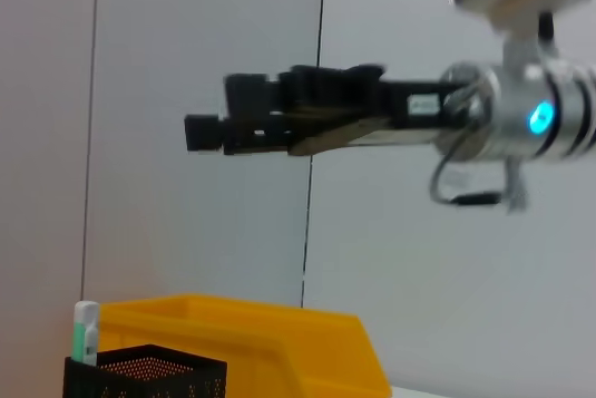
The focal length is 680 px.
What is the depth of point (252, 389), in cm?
48.2
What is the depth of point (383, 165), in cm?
86.9
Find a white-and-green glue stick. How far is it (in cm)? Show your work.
Location: (85, 331)
Edges: (83, 362), (88, 301)
Apparent size = sqrt((88 - 83)^2 + (362 - 301)^2) = 61 px
Real size ≈ 3.7 cm
Distance from the camera = focal length * real size / apparent size = 680 * 3.7 / 61 = 41.2 cm
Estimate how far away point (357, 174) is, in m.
0.884
